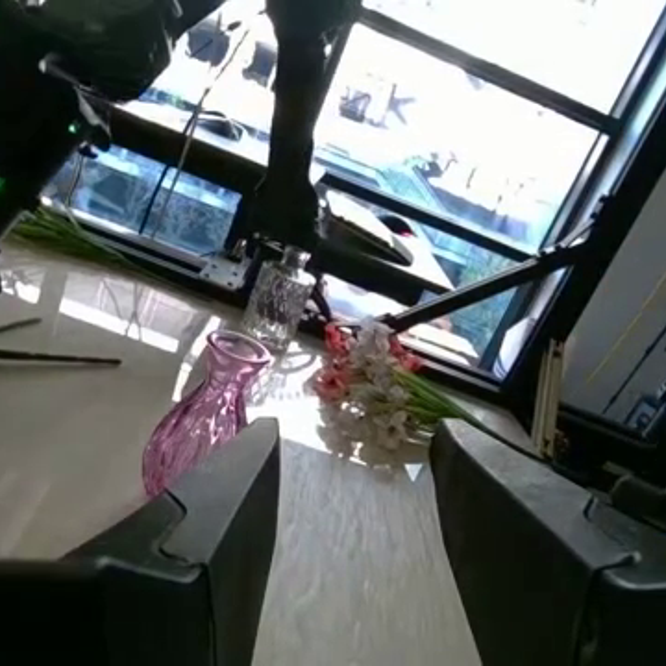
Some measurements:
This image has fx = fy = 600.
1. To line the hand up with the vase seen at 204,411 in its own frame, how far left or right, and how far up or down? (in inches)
left by 2.6, down by 4.5
